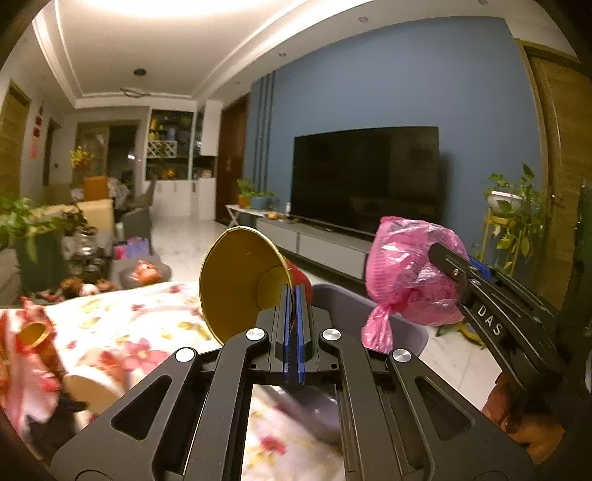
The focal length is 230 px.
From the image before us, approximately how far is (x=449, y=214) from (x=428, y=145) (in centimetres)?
49.3

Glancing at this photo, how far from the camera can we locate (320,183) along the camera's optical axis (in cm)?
199.1

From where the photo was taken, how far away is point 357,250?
148.7 centimetres

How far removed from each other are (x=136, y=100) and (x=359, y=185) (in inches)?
182.80

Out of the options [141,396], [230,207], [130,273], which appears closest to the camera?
[141,396]

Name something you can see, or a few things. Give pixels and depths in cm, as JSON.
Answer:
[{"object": "floral tablecloth", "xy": [130, 325], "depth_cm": 26.4}, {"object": "red paper cup", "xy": [240, 281], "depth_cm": 17.5}, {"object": "grey bin", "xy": [344, 300], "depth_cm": 39.5}]

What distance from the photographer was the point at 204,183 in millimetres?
4107

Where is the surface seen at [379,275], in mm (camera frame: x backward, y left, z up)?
(-181, -73, -34)

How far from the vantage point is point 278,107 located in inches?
100.64

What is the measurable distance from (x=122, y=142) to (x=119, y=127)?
36.9cm

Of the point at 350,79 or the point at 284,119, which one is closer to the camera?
the point at 350,79

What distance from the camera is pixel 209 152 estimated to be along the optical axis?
3.999 m

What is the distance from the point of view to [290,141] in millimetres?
2450

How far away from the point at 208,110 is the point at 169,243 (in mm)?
2794

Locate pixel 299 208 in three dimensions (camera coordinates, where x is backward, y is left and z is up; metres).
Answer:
(-2.229, -0.058, 0.278)

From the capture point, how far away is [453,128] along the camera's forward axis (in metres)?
1.147

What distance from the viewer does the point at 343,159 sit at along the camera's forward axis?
1.769m

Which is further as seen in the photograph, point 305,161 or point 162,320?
point 305,161
